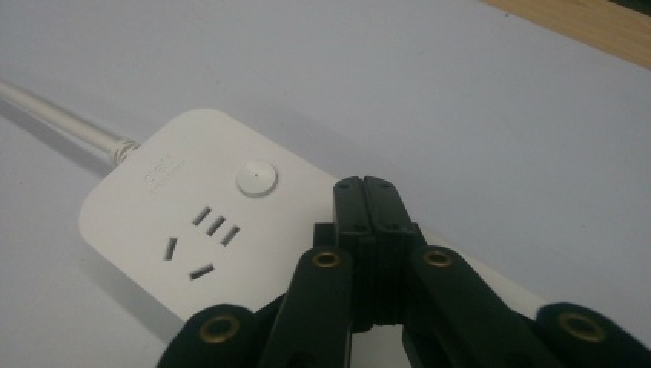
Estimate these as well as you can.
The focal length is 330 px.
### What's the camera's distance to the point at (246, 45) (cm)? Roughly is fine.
20 cm

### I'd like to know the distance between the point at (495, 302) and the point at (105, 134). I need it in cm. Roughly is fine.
15 cm

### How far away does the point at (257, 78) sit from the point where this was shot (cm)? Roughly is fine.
18 cm

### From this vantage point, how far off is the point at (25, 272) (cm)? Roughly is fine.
13 cm

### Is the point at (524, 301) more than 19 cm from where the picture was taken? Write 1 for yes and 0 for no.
0

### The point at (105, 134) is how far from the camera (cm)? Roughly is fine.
14 cm

